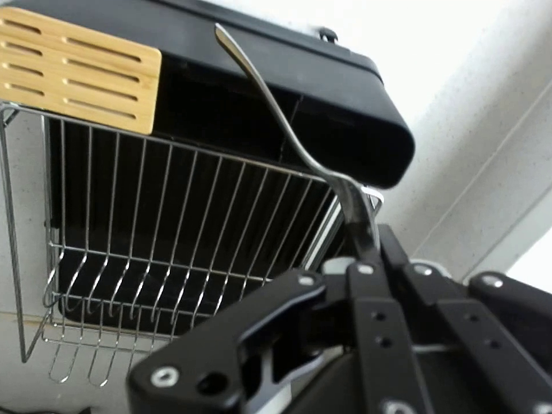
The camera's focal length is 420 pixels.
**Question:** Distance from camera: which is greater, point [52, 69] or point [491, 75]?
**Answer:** Point [491, 75]

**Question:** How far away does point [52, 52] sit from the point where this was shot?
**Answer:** 26.5 centimeters

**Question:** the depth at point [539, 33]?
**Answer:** 46.2 centimeters

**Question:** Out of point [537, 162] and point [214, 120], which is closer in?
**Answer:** Point [214, 120]

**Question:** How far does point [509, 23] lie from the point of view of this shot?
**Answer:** 45.5 centimeters

